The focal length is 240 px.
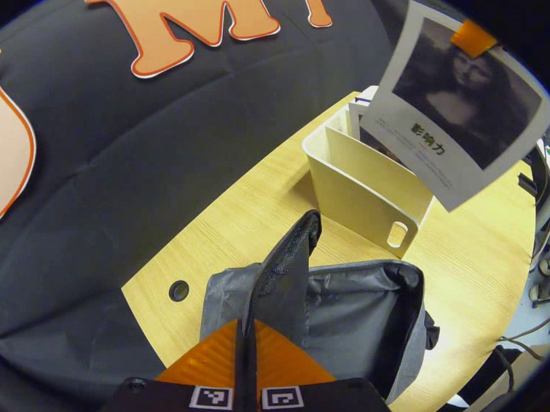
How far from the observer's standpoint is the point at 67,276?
1.132 ft

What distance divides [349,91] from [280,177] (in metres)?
0.548

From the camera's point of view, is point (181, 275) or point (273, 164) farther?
point (273, 164)

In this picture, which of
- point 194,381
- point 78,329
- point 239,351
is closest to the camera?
point 194,381

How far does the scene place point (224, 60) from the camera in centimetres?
37.5

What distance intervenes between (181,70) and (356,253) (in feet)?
1.739

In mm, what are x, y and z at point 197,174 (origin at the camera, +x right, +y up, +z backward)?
(-179, 88, -524)

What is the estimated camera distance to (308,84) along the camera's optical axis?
0.607m

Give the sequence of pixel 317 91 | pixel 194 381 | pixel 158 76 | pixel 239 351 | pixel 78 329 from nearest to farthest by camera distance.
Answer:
pixel 194 381 < pixel 239 351 < pixel 158 76 < pixel 78 329 < pixel 317 91

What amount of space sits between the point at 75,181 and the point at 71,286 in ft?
1.017

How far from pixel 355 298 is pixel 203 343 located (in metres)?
0.355

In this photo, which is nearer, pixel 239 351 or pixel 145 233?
pixel 239 351

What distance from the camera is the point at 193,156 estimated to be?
48.2 centimetres

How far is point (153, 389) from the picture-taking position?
0.158 feet

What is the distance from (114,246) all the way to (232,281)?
291 millimetres

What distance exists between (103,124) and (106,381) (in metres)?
0.823

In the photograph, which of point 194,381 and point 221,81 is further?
point 221,81

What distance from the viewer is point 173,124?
0.395 m

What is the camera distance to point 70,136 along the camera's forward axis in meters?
0.246

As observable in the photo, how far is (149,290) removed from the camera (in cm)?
49.5

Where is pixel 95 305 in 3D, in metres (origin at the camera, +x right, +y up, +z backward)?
(-0.487, -0.303, -0.441)

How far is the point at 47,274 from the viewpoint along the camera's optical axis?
0.977 feet

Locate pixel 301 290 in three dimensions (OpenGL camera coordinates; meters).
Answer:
(0.024, -0.077, -0.177)
